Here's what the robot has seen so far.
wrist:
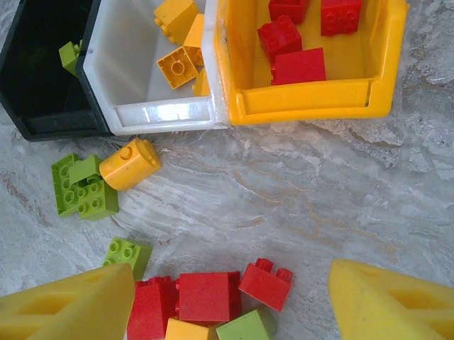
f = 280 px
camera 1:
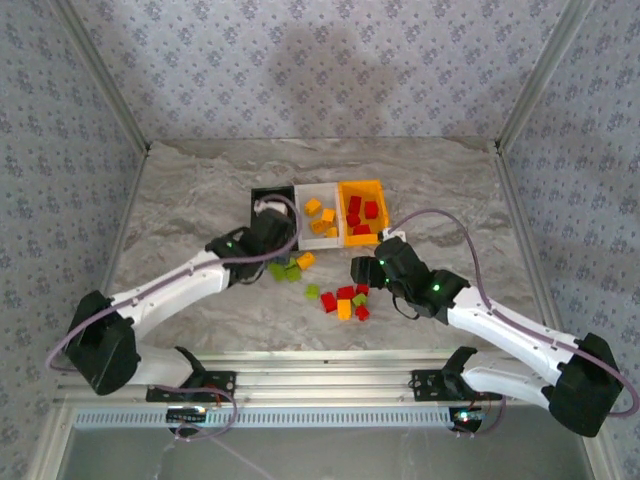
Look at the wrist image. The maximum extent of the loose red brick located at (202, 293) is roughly 4.6 centimeters.
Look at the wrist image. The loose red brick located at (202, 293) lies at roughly 19.6 centimeters from the camera.
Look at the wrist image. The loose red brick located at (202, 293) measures 3.3 centimeters across.
